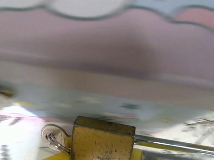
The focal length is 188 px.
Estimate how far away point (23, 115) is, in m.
0.102
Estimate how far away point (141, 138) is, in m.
0.093
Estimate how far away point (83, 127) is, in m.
0.081
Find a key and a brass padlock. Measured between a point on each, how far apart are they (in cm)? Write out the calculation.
Key: pixel (51, 133), depth ~ 10.0 cm
Brass padlock: pixel (102, 147), depth ~ 8.3 cm
Offset in the image plane ~ 2.7 cm
Depth offset = 10.0 - 8.3 = 1.7 cm
Straight-line distance = sqrt(offset in the image plane**2 + depth offset**2) = sqrt(2.7**2 + 1.7**2) = 3.2 cm
